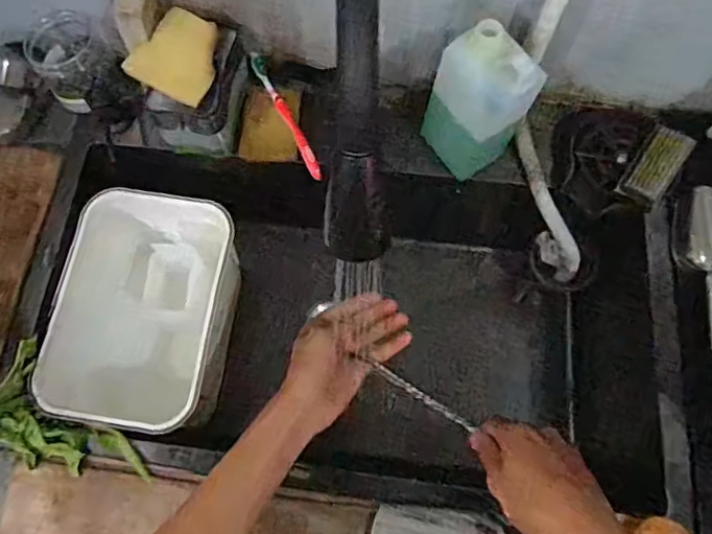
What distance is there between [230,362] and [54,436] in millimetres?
280

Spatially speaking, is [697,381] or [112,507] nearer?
[112,507]

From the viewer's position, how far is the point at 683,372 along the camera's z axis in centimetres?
68.1

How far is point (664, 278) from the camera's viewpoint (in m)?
0.71

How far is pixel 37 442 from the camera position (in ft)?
2.00

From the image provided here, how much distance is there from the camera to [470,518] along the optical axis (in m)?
0.60

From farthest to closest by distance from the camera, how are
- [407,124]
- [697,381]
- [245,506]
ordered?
[407,124], [697,381], [245,506]

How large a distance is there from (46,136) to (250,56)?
0.29 metres

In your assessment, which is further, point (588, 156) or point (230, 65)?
point (588, 156)

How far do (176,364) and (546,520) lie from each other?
541 millimetres

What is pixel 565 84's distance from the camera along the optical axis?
0.73 m

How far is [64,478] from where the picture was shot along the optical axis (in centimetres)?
61.4

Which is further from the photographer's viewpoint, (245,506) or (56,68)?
(56,68)

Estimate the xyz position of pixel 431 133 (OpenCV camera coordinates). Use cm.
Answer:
(8.8, -16.1, 70.2)

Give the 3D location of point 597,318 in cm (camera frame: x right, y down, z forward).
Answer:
(30.8, 6.2, 80.5)

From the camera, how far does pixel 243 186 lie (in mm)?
788

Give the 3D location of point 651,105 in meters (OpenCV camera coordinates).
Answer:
(0.361, -0.202, 0.745)

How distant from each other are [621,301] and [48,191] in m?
0.72

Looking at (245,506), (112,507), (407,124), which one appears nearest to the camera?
(245,506)

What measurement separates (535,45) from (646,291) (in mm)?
310

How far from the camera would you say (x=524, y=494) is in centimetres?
47.6

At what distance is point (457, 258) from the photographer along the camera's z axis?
0.94m

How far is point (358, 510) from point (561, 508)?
0.769 ft
